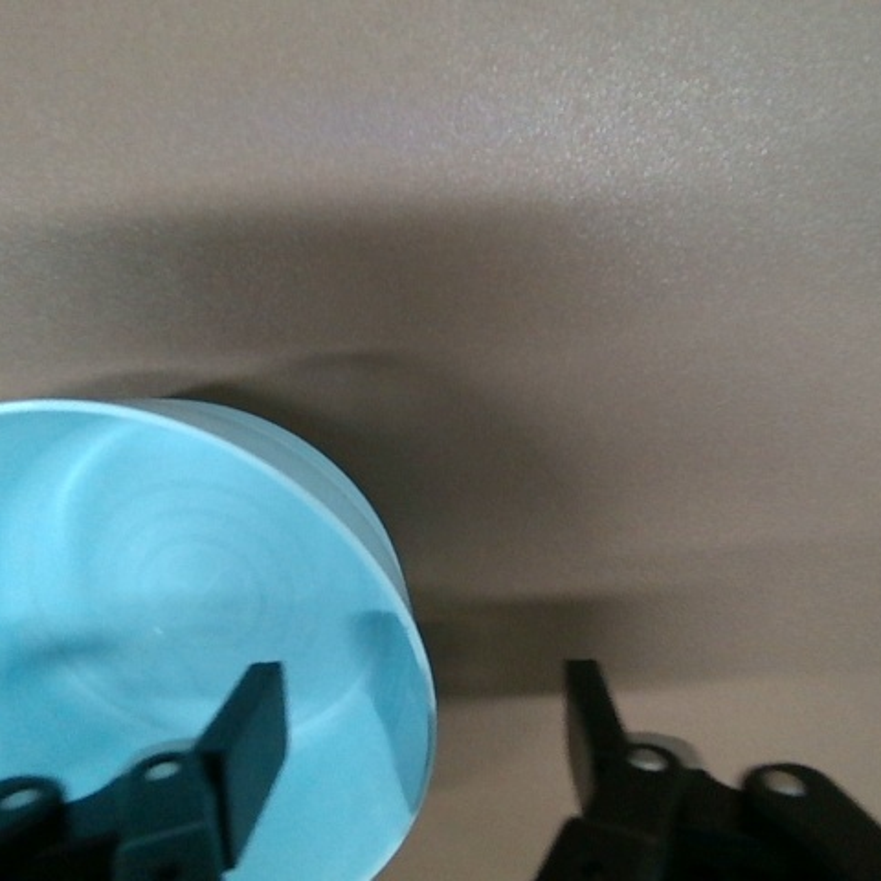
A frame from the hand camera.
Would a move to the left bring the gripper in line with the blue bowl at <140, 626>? yes
